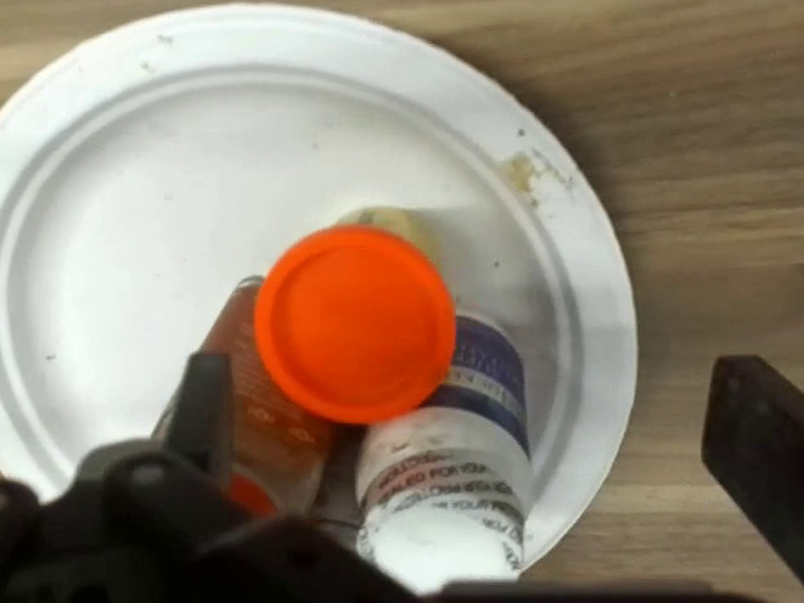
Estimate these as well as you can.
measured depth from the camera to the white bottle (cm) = 20.4
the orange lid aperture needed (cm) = 5.1
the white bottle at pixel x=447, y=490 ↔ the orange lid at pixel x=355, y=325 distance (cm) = 4.6
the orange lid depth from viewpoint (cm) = 22.4
